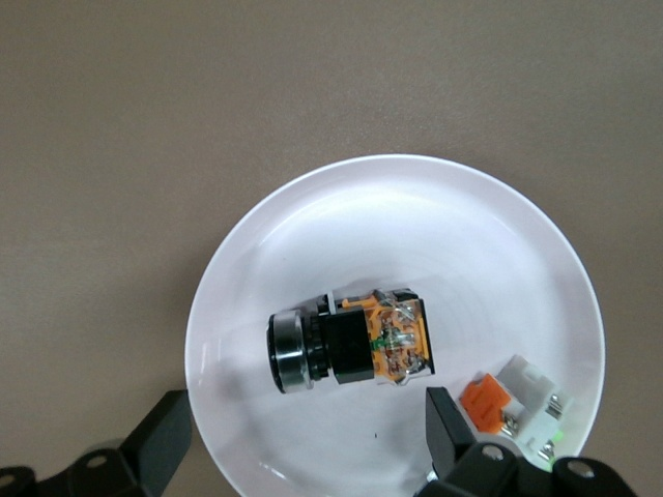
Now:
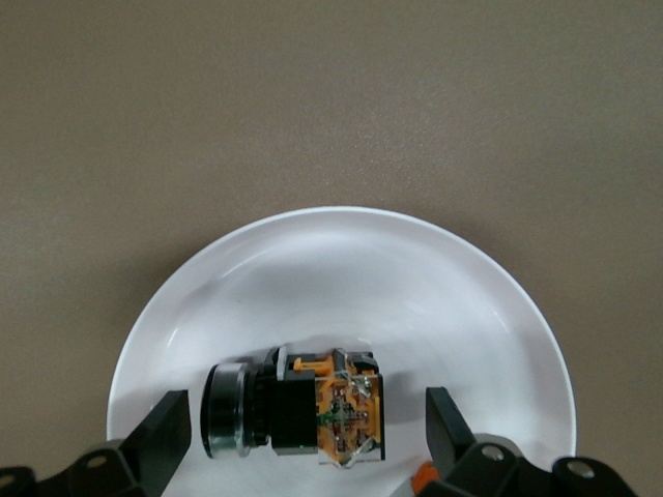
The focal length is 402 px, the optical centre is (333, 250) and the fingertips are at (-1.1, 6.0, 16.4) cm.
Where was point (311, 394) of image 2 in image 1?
[362, 323]
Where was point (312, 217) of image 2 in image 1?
[339, 172]
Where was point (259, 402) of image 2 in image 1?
[317, 338]
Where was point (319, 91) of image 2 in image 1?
[330, 61]
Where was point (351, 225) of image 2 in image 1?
[374, 175]
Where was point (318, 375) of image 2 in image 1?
[366, 307]
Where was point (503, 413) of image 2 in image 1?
[534, 329]
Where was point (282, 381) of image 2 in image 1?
[335, 315]
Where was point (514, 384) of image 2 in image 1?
[541, 301]
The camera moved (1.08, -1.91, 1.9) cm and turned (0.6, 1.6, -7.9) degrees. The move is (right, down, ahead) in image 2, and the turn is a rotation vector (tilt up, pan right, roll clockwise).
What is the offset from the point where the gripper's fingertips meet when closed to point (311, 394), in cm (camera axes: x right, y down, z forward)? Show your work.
In image 1: (362, 323)
Lens distortion: small
Corrected for the turn = (362, 323) rotated by (-0.6, -1.6, 7.9) degrees = (340, 330)
Shift in y = 330 − 394 = -64 px
Pixels from centre = 330 − 250 = 80 px
Depth = (focal length × move down − pixels from centre × move ahead) ÷ shift = (402 × (-1.91) − 80 × 1.9) ÷ (-64) = (-767.82 − 152) ÷ (-64) = -919.82 ÷ (-64) = 14.4 cm
Right of the camera = (x − centre x) × depth ÷ focal length = (311 − 333) × 14.4 ÷ 402 = -0.8 cm
Down from the camera = (y − centre y) × depth ÷ focal length = (394 − 250) × 14.4 ÷ 402 = 5.2 cm
From the fingertips = (right, down, depth) − fingertips = (-0.8, 5.2, 14.4) − (-1.1, 6.0, 16.4) = (0.3, -0.8, -2.0) cm
Between the fingers? yes
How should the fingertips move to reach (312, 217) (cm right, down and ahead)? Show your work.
In image 1: (339, 172)
Lens distortion: small
Corrected for the turn = (339, 172) rotated by (-0.6, -1.6, 7.9) degrees = (338, 177)
Shift in y = 177 − 217 = -40 px
Pixels from centre = 177 − 250 = -73 px
Depth = (focal length × move down − pixels from centre × move ahead) ÷ shift = (402 × (-1.91) − (-73) × 1.9) ÷ (-40) = (-767.82 − (-138.7)) ÷ (-40) = -629.12 ÷ (-40) = 15.7 cm
Right of the camera = (x − centre x) × depth ÷ focal length = (312 − 333) × 15.7 ÷ 402 = -0.8 cm
Down from the camera = (y − centre y) × depth ÷ focal length = (217 − 250) × 15.7 ÷ 402 = -1.3 cm
From the fingertips = (right, down, depth) − fingertips = (-0.8, -1.3, 15.7) − (-1.1, 6.0, 16.4) = (0.3, -7.3, -0.7) cm
Between the fingers? no
